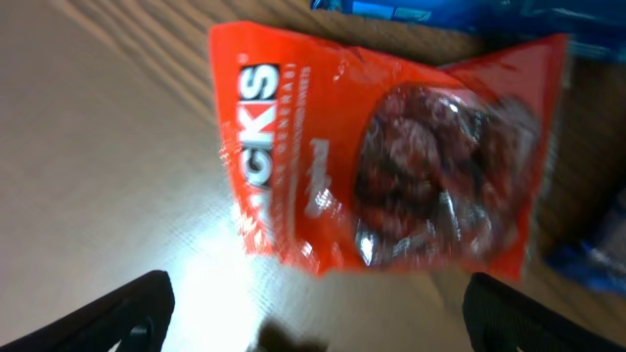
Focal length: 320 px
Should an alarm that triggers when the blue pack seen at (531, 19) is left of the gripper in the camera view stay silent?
Yes
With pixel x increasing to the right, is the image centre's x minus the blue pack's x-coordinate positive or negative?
Negative
